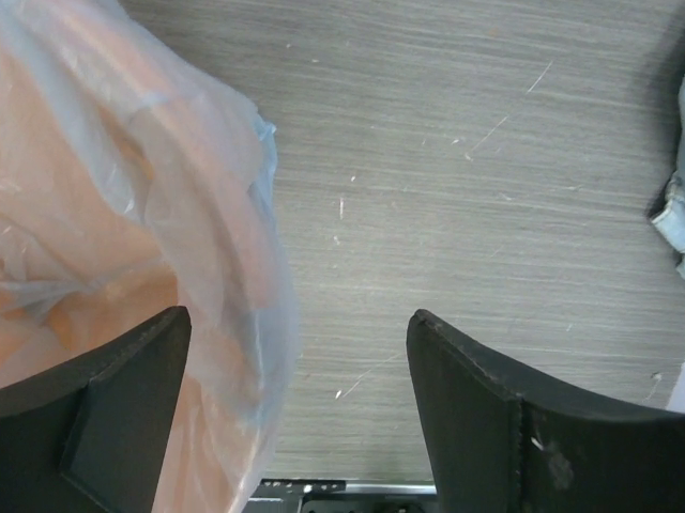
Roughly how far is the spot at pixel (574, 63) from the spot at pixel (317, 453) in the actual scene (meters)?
About 0.402 meters, straight-line.
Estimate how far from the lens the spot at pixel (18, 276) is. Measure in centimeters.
Around 30.3 centimeters.
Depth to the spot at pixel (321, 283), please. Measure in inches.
15.3 inches.
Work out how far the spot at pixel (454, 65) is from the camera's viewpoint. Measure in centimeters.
Around 36.0 centimeters.
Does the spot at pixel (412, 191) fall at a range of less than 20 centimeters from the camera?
nope
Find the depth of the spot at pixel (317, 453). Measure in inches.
Somewhere near 17.3 inches.
